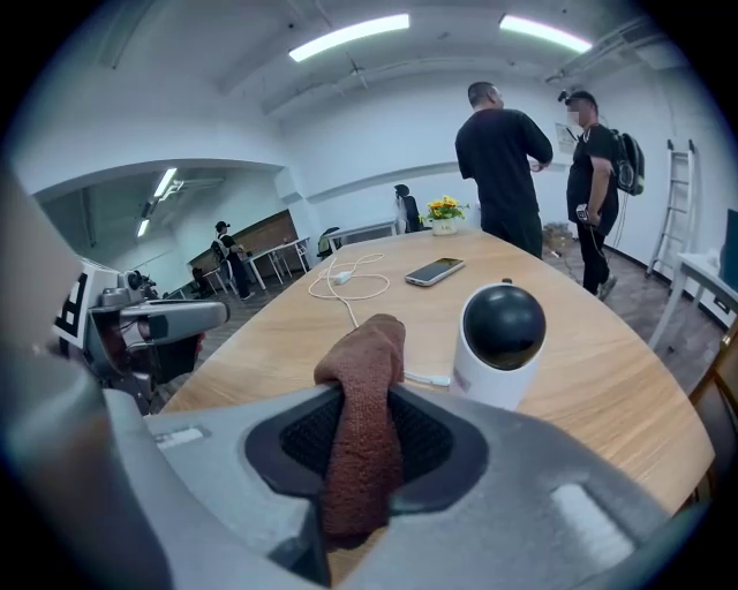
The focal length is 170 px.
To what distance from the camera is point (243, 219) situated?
328.4cm

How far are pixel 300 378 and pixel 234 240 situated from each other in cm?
490.5

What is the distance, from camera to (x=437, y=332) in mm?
240

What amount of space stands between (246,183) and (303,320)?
4.32 metres

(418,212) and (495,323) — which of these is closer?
(495,323)

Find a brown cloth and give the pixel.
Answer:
(363, 396)

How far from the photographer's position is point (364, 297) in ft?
1.27

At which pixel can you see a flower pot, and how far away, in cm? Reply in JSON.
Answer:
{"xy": [445, 213], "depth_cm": 70.4}

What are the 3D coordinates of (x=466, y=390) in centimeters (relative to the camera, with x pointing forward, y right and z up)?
(12.4, 7.9, -7.7)

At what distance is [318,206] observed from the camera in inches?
119.35

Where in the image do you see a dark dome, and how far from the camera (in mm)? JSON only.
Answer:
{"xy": [502, 343], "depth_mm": 94}

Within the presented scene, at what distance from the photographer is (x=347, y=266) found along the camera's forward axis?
25.39 inches

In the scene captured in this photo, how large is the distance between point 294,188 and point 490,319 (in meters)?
3.48

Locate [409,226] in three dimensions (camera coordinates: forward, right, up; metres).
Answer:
(2.413, 0.573, 1.034)

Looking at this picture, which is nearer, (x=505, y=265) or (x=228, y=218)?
(x=505, y=265)

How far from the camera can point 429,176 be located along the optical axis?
246.2 centimetres

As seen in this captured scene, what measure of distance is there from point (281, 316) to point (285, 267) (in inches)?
145.49

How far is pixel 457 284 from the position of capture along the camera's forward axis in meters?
0.34

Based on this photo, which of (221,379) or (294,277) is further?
(294,277)

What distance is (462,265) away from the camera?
418 mm
